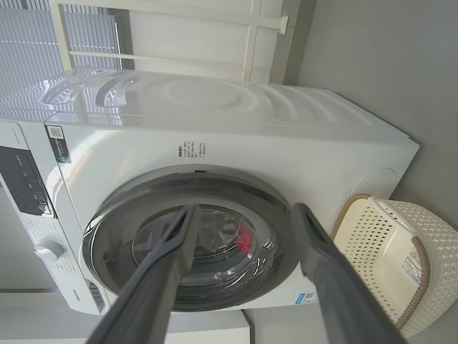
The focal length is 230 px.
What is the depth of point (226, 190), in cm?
41.1
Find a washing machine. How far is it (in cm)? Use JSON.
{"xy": [116, 145], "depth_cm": 38.5}
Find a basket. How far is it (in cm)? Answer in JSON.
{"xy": [396, 262], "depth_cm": 54.4}
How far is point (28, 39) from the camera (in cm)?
113.1
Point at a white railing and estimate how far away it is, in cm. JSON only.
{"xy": [250, 18], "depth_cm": 110.7}
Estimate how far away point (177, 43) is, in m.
1.219
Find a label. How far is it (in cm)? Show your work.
Position in the image: (55, 130)
Edge pixels: (53, 126), (63, 162)
Size in pixels = sqrt((63 - 53)^2 + (162 - 126)^2) = 37 px
True size ≈ 6.0 cm
Depth = focal length * true size / size in pixels = 230 * 6.0 / 37 = 37.3 cm
